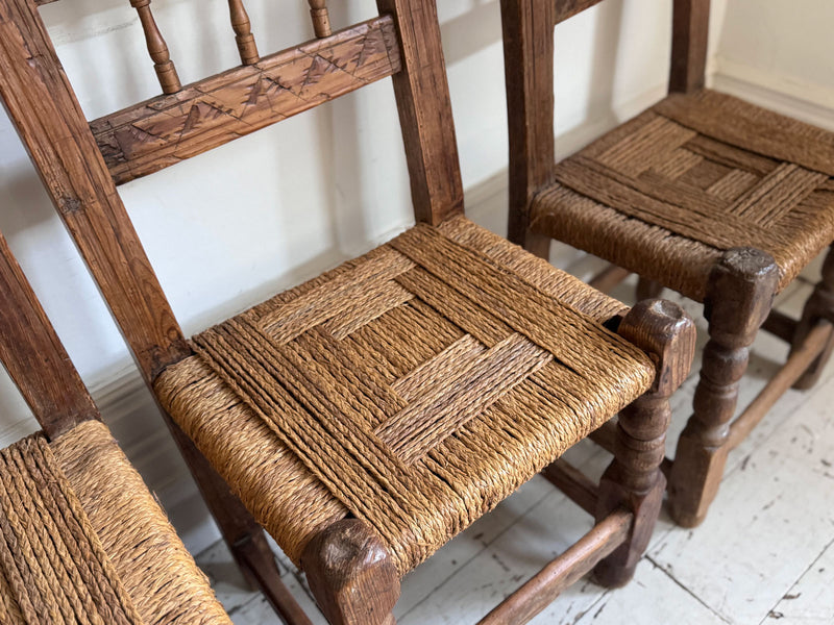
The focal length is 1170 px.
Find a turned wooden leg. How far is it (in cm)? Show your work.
Location: (644, 433)
Edges: (615, 585), (669, 302)
Size in the image = sqrt((669 - 615)^2 + (585 - 302)^2) = 288 px
Real size: about 35.0 cm
Depth = focal length * real size / size in the image = 1170 * 35.0 / 288 = 142.2 cm
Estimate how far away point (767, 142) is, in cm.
164.9
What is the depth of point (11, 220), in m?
1.32
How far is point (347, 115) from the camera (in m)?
1.54
